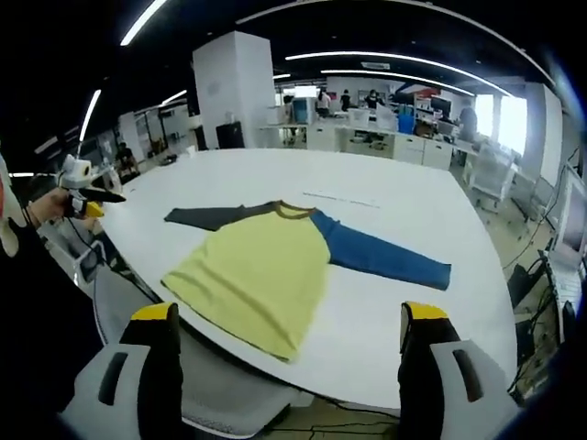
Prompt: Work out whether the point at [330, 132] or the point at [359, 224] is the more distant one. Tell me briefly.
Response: It's the point at [330, 132].

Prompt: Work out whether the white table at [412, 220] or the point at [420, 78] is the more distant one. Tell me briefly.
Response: It's the point at [420, 78].

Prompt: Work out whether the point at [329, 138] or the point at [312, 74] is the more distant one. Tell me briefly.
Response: It's the point at [312, 74].

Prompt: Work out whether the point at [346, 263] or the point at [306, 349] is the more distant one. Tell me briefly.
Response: It's the point at [346, 263].

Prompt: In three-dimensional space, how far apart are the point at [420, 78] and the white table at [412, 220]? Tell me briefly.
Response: Estimated: 21.8 ft.

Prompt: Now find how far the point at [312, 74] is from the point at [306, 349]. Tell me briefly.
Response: Roughly 24.2 ft in a straight line.

